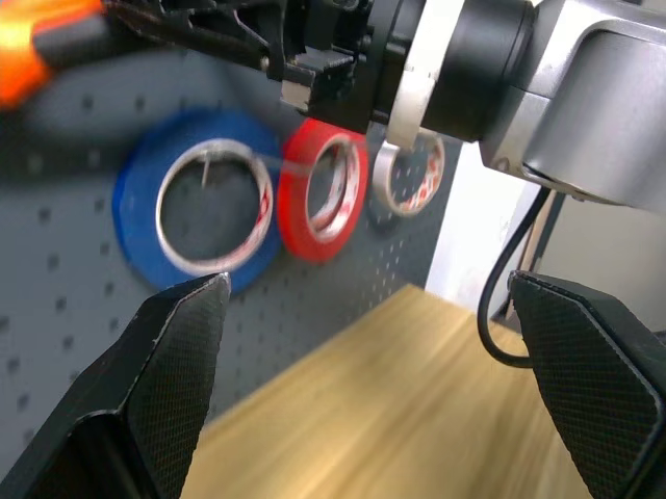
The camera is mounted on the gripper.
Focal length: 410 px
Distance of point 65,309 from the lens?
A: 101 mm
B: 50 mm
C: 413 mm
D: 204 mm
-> D
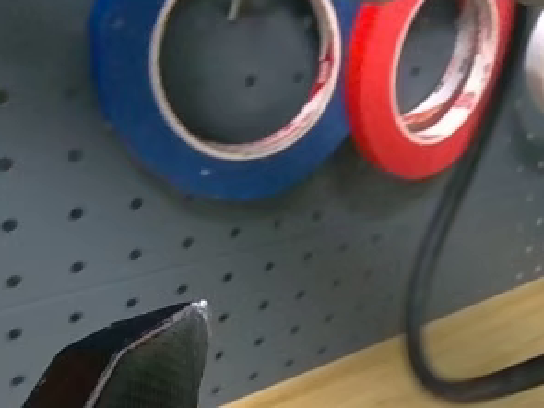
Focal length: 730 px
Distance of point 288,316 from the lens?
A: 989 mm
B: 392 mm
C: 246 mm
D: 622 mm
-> B
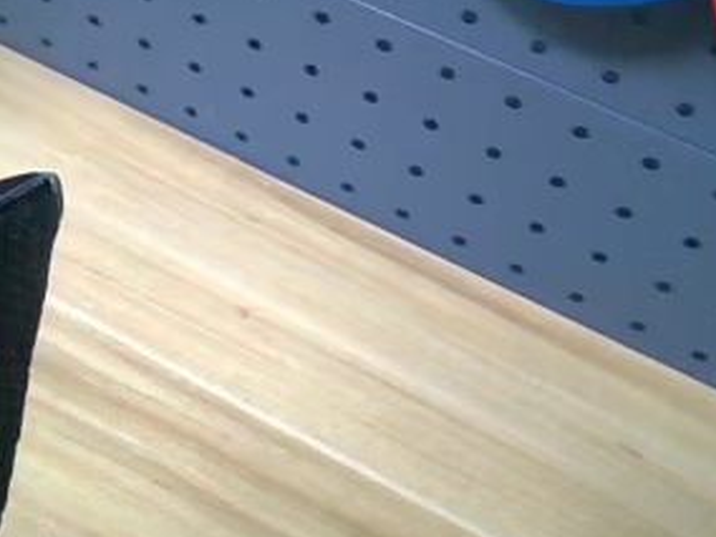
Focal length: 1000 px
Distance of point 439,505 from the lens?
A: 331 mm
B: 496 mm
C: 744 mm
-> A
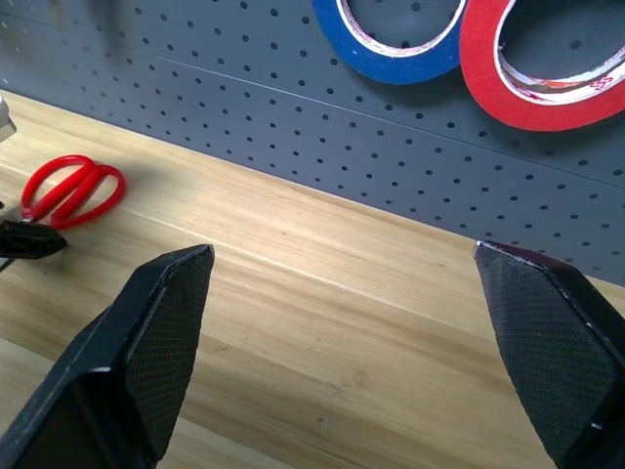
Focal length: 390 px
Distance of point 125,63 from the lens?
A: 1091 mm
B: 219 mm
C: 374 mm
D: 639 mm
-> C
